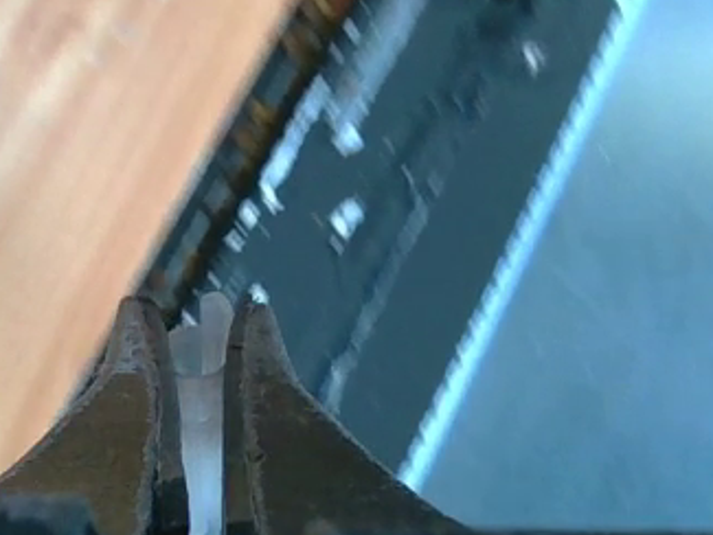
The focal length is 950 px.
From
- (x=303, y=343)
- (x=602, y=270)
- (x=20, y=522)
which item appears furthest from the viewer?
(x=602, y=270)

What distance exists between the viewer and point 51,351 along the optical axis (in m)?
0.250

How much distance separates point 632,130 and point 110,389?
14.44 inches

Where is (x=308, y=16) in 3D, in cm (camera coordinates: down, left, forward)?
(-8.1, 1.6, 30.3)

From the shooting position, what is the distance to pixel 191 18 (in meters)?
0.265

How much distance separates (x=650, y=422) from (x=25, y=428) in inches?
12.72

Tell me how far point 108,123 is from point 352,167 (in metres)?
0.094

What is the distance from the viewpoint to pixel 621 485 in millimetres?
467

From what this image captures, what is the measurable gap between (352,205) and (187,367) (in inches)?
8.38

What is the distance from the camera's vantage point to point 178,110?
266 millimetres

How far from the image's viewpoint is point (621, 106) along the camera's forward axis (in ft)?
1.388

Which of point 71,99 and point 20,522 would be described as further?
point 71,99

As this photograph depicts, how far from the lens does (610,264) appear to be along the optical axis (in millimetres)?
435

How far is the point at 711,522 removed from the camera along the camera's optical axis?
537 millimetres

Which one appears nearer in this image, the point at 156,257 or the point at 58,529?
the point at 58,529

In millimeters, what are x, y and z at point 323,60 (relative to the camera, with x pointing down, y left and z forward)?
(-67, 11, 306)

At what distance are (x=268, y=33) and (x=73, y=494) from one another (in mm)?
228

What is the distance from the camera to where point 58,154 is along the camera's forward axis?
242 millimetres

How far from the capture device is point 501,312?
38.4cm

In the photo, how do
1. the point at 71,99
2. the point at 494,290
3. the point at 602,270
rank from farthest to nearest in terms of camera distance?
the point at 602,270 → the point at 494,290 → the point at 71,99

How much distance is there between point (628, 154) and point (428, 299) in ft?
0.447

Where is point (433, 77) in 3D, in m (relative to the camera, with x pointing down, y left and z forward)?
(-0.067, -0.026, 0.339)

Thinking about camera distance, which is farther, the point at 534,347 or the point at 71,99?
the point at 534,347
